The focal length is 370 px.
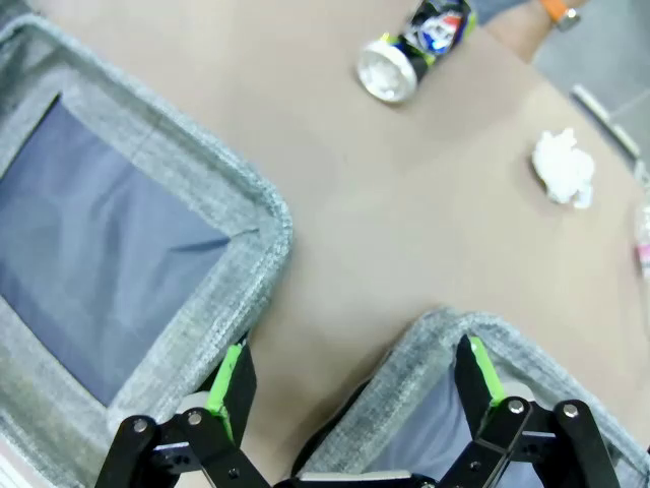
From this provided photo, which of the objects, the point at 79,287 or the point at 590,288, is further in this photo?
the point at 590,288

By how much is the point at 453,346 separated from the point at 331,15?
0.279m

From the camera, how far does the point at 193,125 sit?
17.6 centimetres

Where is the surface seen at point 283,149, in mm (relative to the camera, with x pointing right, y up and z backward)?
(-27, 74, -260)

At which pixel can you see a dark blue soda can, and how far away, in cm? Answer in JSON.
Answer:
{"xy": [417, 47], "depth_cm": 23.3}

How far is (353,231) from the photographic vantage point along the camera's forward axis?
25.7 cm

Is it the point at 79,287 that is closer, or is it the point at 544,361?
the point at 544,361

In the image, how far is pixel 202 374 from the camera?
16.9cm

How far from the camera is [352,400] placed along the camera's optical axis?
24.2 centimetres

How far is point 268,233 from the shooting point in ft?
0.727

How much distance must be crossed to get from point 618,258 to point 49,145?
517 millimetres

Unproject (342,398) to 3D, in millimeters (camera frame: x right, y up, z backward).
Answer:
(14, -98, -242)

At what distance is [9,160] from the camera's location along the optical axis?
22.9 cm

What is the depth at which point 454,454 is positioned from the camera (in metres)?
0.239

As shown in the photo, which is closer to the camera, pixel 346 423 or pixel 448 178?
pixel 346 423

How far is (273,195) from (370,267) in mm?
104

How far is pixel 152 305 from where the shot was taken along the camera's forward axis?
0.233m

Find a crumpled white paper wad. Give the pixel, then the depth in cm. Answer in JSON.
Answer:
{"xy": [563, 168], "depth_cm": 25.7}

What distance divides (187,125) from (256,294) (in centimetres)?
9.3
